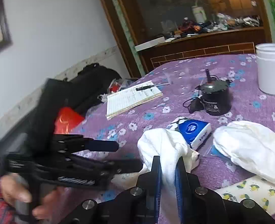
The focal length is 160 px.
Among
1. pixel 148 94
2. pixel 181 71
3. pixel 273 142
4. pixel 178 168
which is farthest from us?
pixel 181 71

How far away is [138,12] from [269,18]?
4.259 ft

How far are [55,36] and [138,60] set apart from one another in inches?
40.34

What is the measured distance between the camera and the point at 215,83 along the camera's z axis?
0.926 ft

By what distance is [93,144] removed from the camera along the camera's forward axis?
0.796 ft

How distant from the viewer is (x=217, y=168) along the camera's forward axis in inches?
7.09

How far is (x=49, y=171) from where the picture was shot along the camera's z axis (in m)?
0.134

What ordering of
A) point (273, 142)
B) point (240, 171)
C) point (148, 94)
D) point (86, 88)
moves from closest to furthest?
1. point (273, 142)
2. point (240, 171)
3. point (148, 94)
4. point (86, 88)

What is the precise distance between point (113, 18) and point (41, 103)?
1.804 m

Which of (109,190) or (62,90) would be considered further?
(109,190)

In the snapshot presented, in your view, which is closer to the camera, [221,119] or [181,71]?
[221,119]

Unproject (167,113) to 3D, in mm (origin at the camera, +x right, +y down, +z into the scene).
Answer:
(71, 4, 361)

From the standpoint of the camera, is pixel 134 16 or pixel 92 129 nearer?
pixel 92 129

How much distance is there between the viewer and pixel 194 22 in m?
1.154

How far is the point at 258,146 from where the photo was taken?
4.89 inches

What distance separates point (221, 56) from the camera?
0.564 metres

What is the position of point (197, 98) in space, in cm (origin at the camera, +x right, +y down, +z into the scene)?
(12.8, -3.1, 31.8)

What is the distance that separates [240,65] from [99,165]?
0.526 m

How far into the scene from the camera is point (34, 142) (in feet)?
0.446

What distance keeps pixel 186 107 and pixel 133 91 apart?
0.288 meters

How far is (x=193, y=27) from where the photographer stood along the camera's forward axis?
1118 millimetres

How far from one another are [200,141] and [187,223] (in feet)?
0.571

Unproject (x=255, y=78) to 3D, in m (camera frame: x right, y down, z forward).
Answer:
(0.319, -0.101, 0.336)
